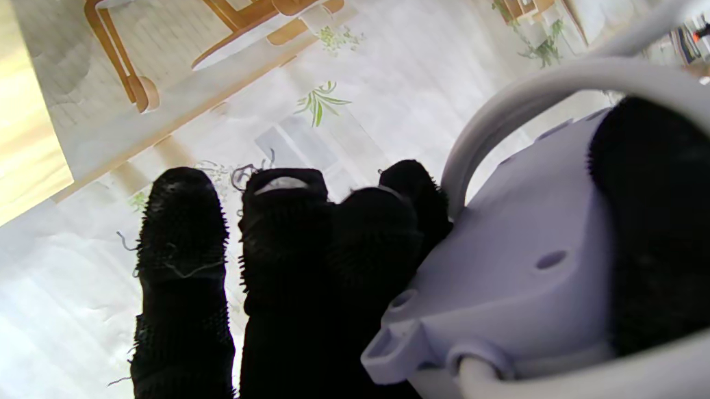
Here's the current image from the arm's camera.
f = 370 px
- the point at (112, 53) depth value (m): 0.488
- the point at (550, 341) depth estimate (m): 0.059
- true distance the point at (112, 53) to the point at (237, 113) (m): 0.164
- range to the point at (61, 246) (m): 0.448
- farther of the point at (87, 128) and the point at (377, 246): point at (87, 128)
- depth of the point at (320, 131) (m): 0.562
